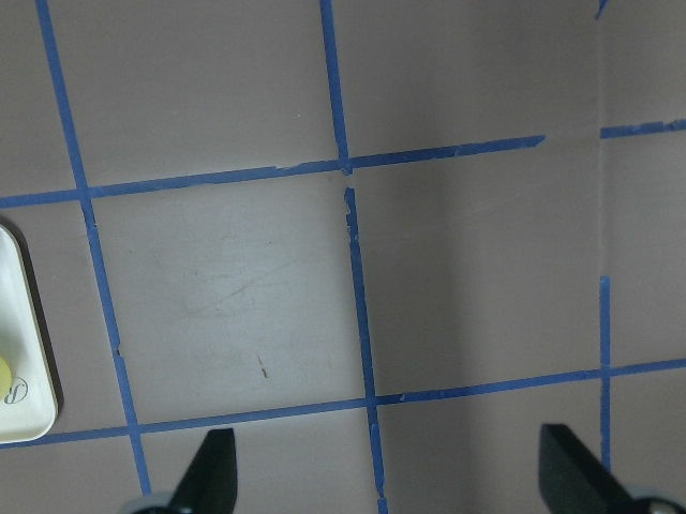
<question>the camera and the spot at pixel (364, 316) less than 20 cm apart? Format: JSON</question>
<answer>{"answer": false}</answer>
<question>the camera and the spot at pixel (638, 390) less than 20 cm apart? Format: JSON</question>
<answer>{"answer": false}</answer>
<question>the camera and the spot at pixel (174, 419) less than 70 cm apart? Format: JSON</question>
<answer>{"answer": true}</answer>
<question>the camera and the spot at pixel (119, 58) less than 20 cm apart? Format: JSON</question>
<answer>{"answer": false}</answer>
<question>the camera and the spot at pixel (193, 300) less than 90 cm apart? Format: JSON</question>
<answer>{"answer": true}</answer>
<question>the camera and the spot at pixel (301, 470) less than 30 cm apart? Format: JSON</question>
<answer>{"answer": false}</answer>
